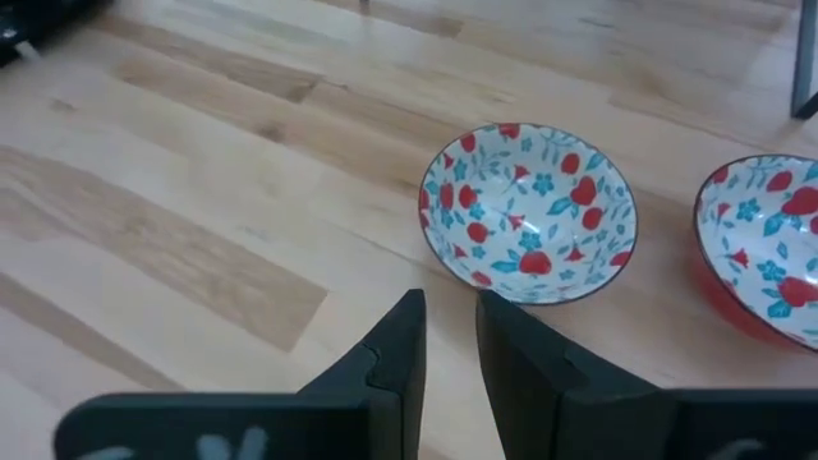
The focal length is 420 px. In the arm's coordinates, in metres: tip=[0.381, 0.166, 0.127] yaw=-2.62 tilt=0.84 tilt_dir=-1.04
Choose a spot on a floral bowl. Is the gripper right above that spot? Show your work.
Floral bowl: at (527, 208)
Going straight down, the gripper lands at: (431, 382)
Gap right in the image ≈ 0.066 m
Gap up in the image ≈ 0.109 m
Image right, in the arm's axes = (cos(yaw), sin(yaw)) = (cos(-2.62), sin(-2.62)) = (-0.867, -0.498)
Image up, in the arm's axes = (-sin(yaw), cos(yaw)) = (0.498, -0.867)
Move = gap right × image right + gap up × image up = 0.066 × (-0.867, -0.498) + 0.109 × (0.498, -0.867) = (-0.003, -0.127) m
New position = tip + move = (0.381, 0.166) + (-0.003, -0.127) = (0.378, 0.039) m
Distance to move = √((-0.003)² + (-0.127)²) = 0.127 m
Lined up (within 0.02 m)? 0.127 ≥ 0.02, so no
